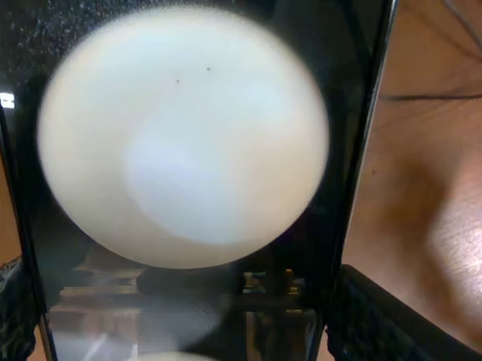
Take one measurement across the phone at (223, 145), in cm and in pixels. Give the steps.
True size ~ 7.2 cm
Endpoints: (0, 145), (364, 145)
Size in pixels = 364 - 0 = 364 px
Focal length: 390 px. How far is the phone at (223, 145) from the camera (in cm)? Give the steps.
Depth = focal length * true size / size in pixels = 390 * 7.2 / 364 = 7.7 cm
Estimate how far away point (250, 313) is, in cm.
9.3
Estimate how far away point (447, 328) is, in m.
0.450
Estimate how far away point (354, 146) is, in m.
0.078
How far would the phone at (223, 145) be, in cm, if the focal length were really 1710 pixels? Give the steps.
Depth = focal length * true size / size in pixels = 1710 * 7.2 / 364 = 33.8 cm
